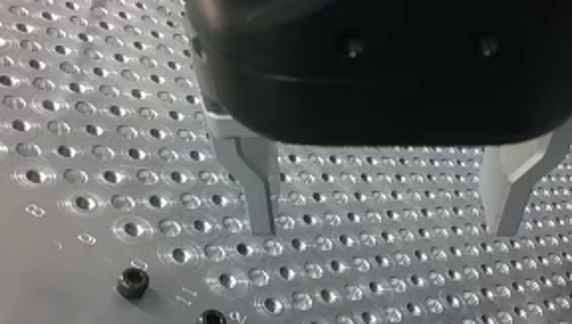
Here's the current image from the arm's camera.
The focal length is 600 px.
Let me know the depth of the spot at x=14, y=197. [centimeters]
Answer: 22.2 centimeters
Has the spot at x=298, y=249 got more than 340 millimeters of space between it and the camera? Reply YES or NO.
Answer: NO
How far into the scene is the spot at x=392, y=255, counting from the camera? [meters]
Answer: 0.291 meters
